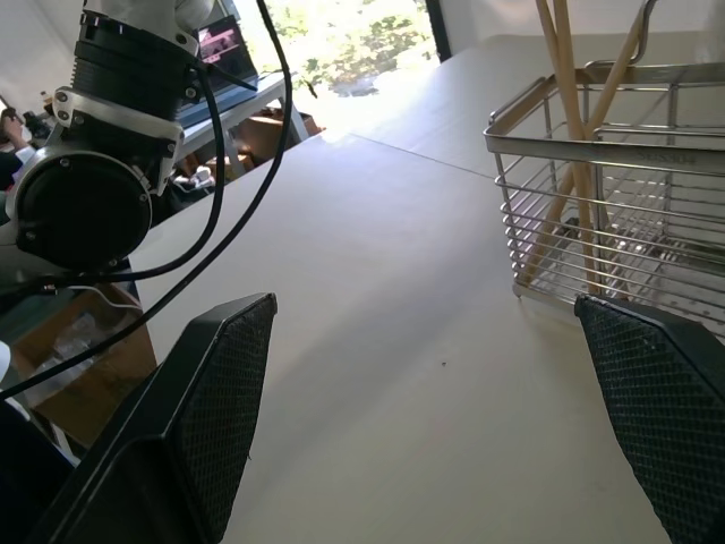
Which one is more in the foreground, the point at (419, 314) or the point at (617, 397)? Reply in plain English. The nearer one is the point at (617, 397).
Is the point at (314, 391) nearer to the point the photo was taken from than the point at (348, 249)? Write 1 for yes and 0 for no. 1
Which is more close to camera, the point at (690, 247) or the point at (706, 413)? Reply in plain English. It looks like the point at (706, 413) is nearer.
